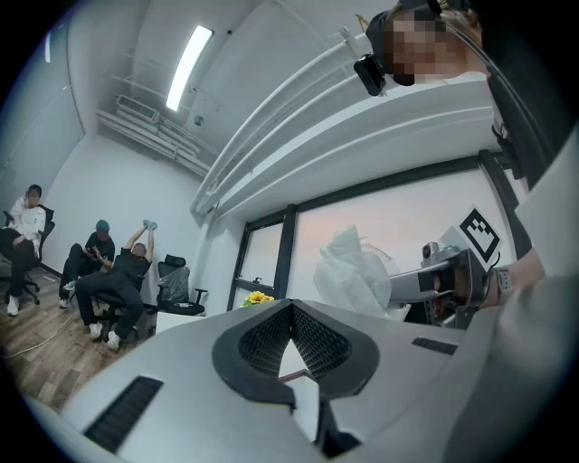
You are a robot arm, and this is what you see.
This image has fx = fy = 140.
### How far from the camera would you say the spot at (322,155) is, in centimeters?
I'd say 98.2 cm.

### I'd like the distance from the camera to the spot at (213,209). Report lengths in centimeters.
It's roughly 228.3 cm from the lens.

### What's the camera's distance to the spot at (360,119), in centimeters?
Its depth is about 70.8 cm.

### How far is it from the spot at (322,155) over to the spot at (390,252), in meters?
I get 0.859 m.

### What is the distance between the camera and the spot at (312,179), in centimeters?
That's 107.1 cm.

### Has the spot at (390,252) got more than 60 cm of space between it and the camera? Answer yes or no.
yes

